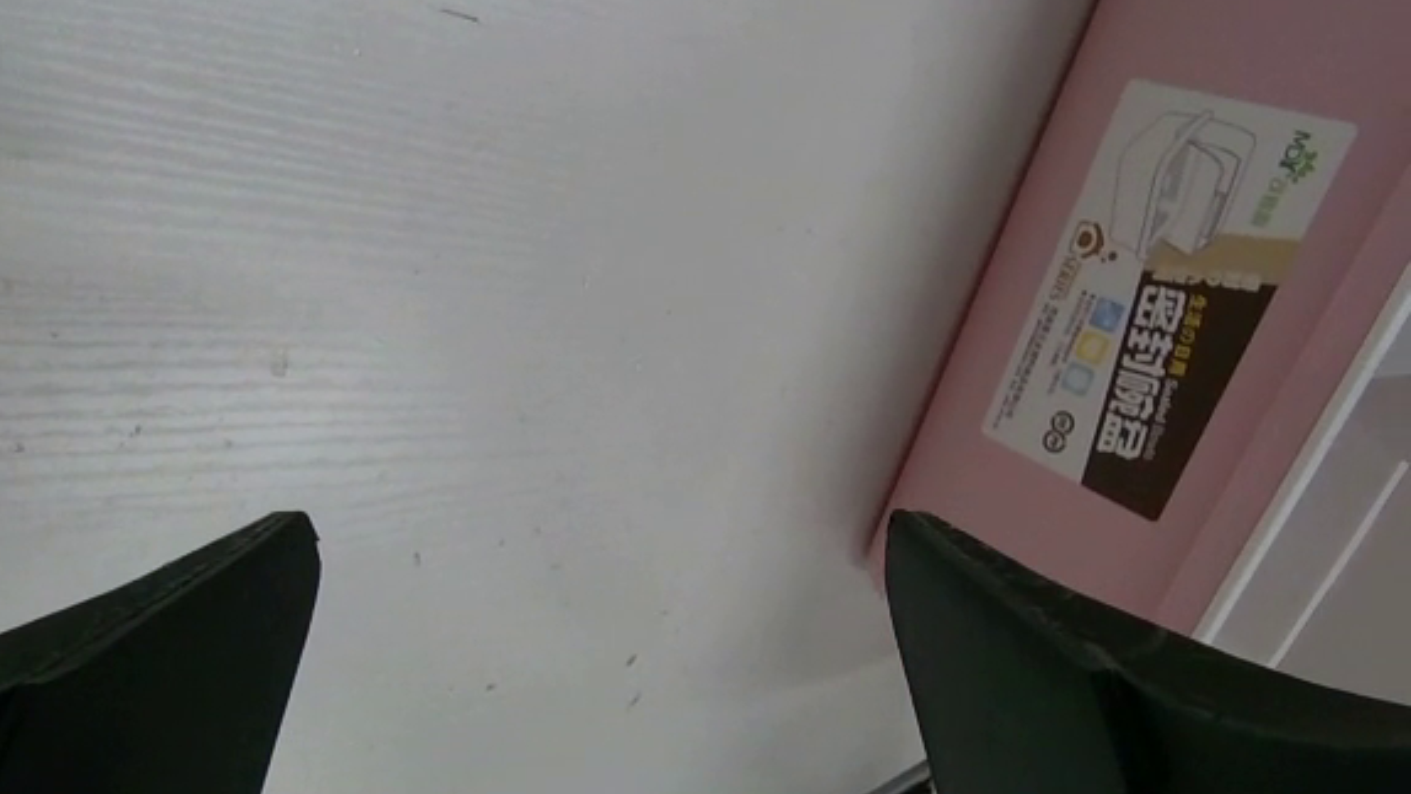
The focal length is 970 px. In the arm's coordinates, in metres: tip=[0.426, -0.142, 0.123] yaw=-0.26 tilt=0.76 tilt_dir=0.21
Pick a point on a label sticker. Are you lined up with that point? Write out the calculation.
Label sticker: at (1205, 190)
Going straight down, the gripper lands at: (303, 307)
Error right in the image: about 0.302 m
Error up in the image: about -0.021 m, ignoring height (the point only appears above the landing spot because of the viewpoint)
Image right, in the arm's axes = (cos(yaw), sin(yaw)) = (cos(-0.26), sin(-0.26)) = (0.966, -0.257)
Image up, in the arm's axes = (-sin(yaw), cos(yaw)) = (0.257, 0.966)
Move = error right * image right + error up * image up = 0.302 * (0.966, -0.257) + (-0.021) * (0.257, 0.966) = (0.286, -0.098) m
New position = tip + move = (0.426, -0.142) + (0.286, -0.098) = (0.712, -0.240) m
Length of the move = sqrt(0.286^2 + (-0.098)^2) = 0.302 m
Lined up (within 0.02 m)? 0.302 >= 0.02, so no
